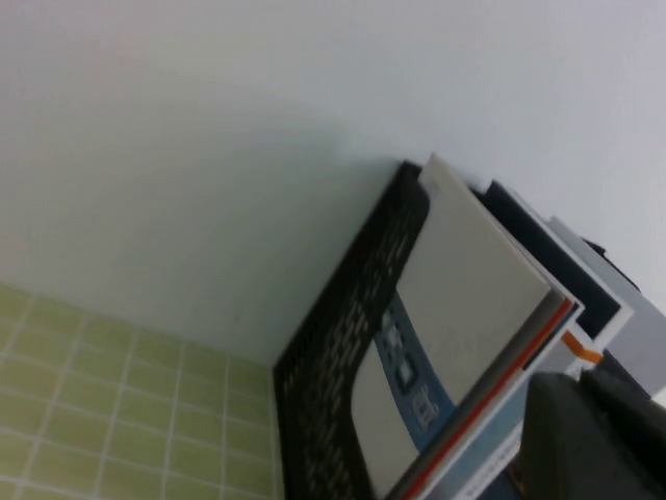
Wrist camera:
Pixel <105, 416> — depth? It's 527 mm away.
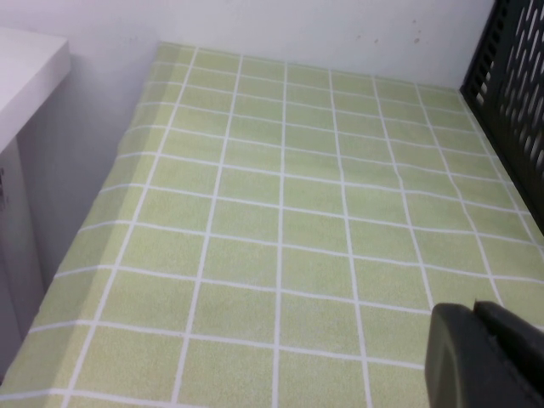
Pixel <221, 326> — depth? It's 296 mm away.
